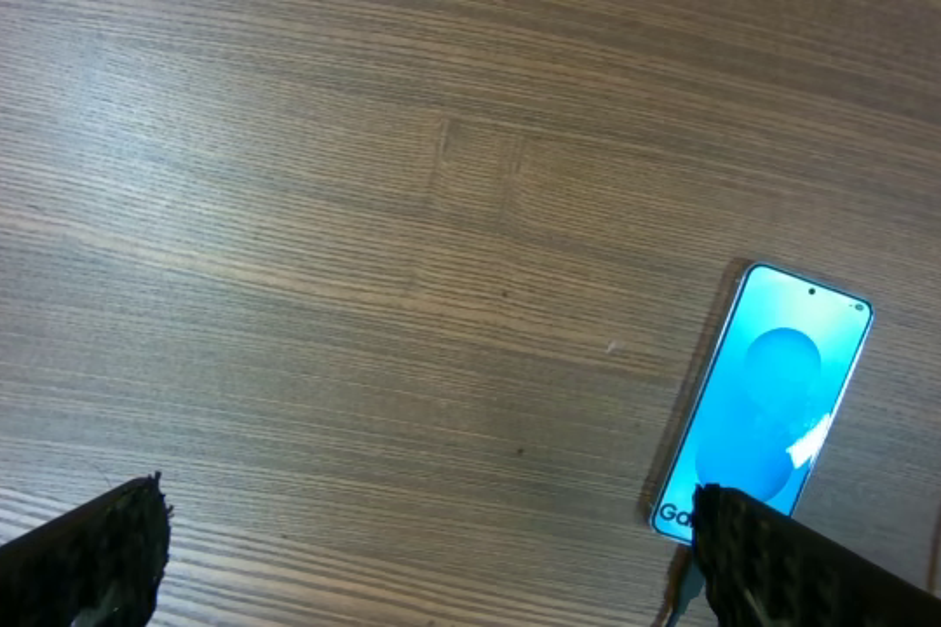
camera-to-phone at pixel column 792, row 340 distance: 28.0 cm
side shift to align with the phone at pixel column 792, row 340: 17.5 cm right
